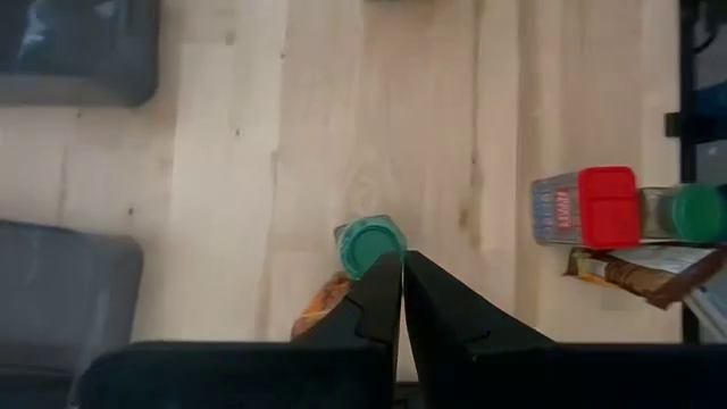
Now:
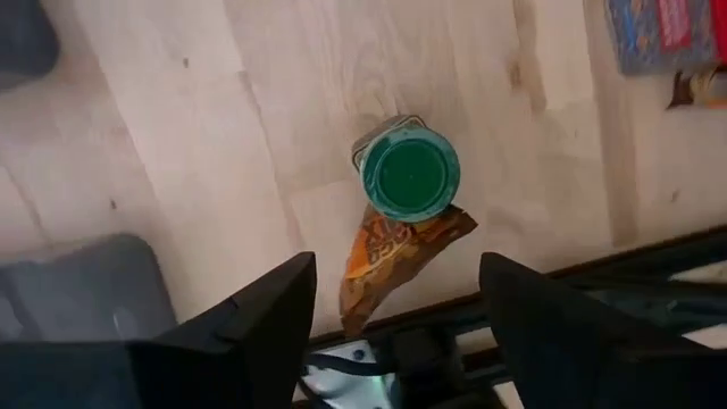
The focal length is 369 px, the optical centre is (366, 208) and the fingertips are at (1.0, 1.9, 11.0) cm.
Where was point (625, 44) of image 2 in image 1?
[537, 221]
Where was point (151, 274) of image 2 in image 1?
[135, 276]
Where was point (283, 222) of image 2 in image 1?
[260, 269]
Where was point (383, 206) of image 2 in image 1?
[349, 265]
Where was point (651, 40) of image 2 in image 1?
[551, 222]
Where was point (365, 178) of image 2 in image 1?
[341, 244]
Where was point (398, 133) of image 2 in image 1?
[373, 219]
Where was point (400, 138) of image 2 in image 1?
[374, 223]
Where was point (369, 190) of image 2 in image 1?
[342, 252]
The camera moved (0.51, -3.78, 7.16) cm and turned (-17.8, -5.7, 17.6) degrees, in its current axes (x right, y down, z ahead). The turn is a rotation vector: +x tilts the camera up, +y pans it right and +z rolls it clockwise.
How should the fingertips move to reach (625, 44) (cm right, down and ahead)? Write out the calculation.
Match in image 1: (537, 221)
Lens distortion: small
Corrected for the turn = (537, 221) rotated by (17.8, 5.7, -17.6) degrees = (573, 37)
Disparity in x = 573 - 625 = -52 px
Pixels from centre = 573 - 366 = 207 px
Depth = (focal length × move right - pixels from centre × move ahead) / disparity = (369 × 0.51 - 207 × 7.16) / (-52) = (188.19 - 1482.12) / (-52) = -1293.93 / (-52) = 24.9 cm
Right of the camera ≈ 17.8 cm
Down from the camera ≈ -11.1 cm
Offset = (right, down, depth) - fingertips = (17.8, -11.1, 24.9) - (1.0, 1.9, 11.0) = (16.8, -13.0, 13.9) cm
Is that point where the fingertips would close? no
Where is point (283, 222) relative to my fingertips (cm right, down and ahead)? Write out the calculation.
Match in image 1: (260, 269)
Lens distortion: small
Corrected for the turn = (260, 269) rotated by (17.8, 5.7, -17.6) degrees = (305, 178)
Disparity in y = 178 - 222 = -44 px
Pixels from centre = 178 - 208 = -30 px
Depth = (focal length × move down - pixels from centre × move ahead) / disparity = (369 × (-3.78) - (-30) × 7.16) / (-44) = (-1394.82 - (-214.8)) / (-44) = -1180.02 / (-44) = 26.8 cm
Right of the camera = (x - centre x) × depth / focal length = (283 - 366) × 26.8 / 369 = -6.0 cm
Down from the camera = (y - centre y) × depth / focal length = (222 - 208) × 26.8 / 369 = 1.0 cm
Offset = (right, down, depth) - fingertips = (-6.0, 1.0, 26.8) - (1.0, 1.9, 11.0) = (-7.0, -0.9, 15.8) cm
Is that point where the fingertips would close? no
